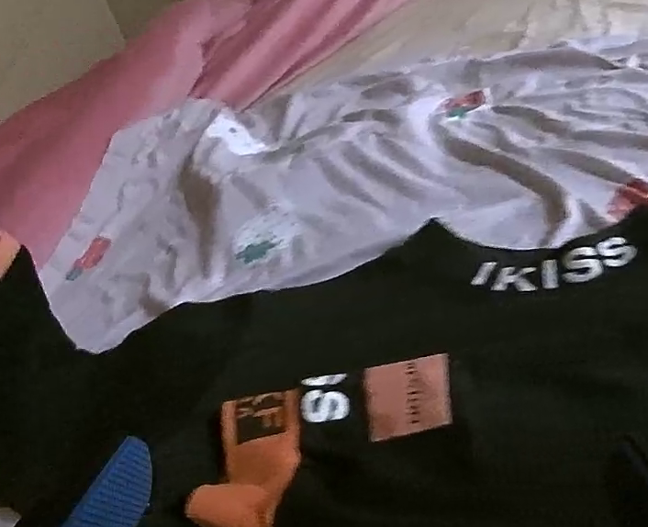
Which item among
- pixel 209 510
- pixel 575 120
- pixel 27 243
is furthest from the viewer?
pixel 27 243

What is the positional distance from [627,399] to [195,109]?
64.8cm

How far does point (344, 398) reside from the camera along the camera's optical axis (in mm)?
279

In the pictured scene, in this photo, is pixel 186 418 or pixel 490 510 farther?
pixel 186 418

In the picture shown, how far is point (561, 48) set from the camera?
0.550 metres

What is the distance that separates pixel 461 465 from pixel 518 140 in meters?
0.313

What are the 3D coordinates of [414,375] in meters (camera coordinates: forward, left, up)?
(0.272, -0.044, -0.056)

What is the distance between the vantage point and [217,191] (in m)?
0.540

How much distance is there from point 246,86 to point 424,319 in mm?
692

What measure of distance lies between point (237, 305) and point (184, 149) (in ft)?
1.301

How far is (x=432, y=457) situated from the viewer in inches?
9.07

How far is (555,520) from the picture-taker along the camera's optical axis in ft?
0.609

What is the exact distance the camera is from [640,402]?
0.211 meters

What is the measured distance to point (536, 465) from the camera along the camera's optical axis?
0.686 ft

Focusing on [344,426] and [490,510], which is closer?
[490,510]

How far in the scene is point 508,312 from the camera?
284 millimetres

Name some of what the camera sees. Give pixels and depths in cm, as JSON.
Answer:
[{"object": "orange cuff", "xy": [246, 480], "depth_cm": 26.5}, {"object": "black sweater", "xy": [567, 416], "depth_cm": 22.2}, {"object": "crumpled pink duvet", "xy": [218, 49], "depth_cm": 96.5}]

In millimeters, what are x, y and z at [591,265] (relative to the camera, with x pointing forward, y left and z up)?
(279, -144, 0)
